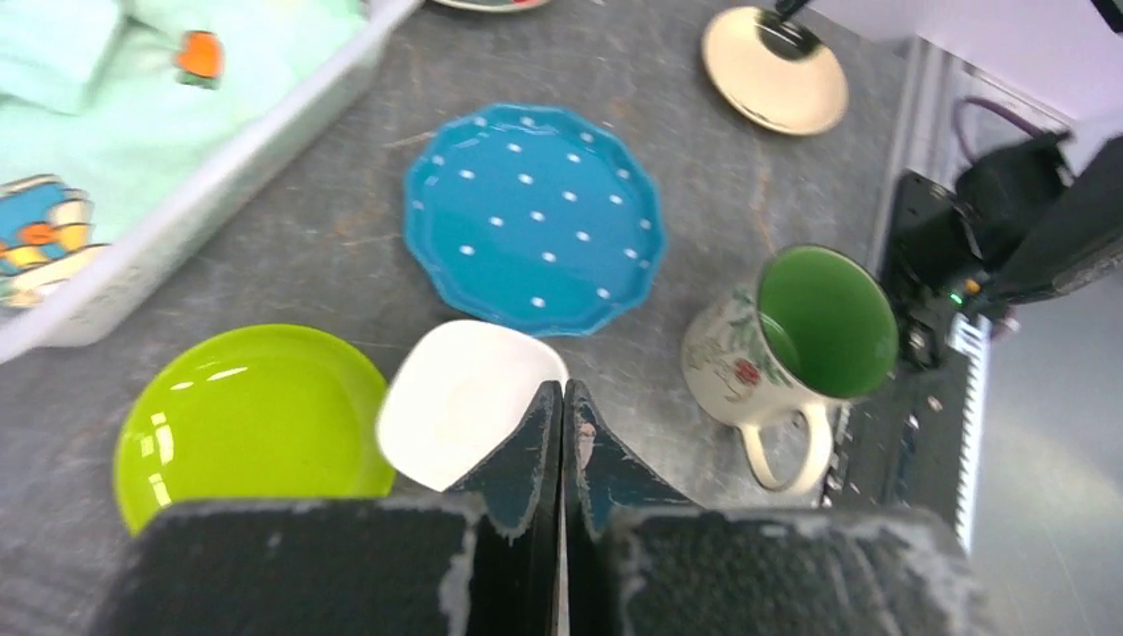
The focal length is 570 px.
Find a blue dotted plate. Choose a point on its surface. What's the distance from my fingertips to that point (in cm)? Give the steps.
Where the fingertips would meet: pixel (563, 391), depth ≈ 14.9 cm
Blue dotted plate: pixel (531, 235), depth ≈ 43.2 cm
Ahead = object depth - fingertip depth = 43.2 - 14.9 = 28.3 cm
Right of the fingertips ≈ -2.7 cm
Down from the fingertips ≈ -8.2 cm
Total distance = √(ahead² + right² + down²) = √(28.3² + (-2.7)² + (-8.2)²) = 29.6 cm
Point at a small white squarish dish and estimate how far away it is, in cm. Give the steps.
Pixel: (477, 365)
Edge pixels: (388, 459), (522, 334)
Span in the image = √((522 - 388)² + (459 - 334)²) = 183 px
Physical span ≈ 10.7 cm
Distance = focal length × physical span / span in the image = 570 × 10.7 / 183 = 33.3 cm
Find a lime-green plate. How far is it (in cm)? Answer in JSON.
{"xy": [246, 424], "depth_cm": 34.4}
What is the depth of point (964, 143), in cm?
60.8
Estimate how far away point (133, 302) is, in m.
0.340
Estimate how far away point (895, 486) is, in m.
0.444
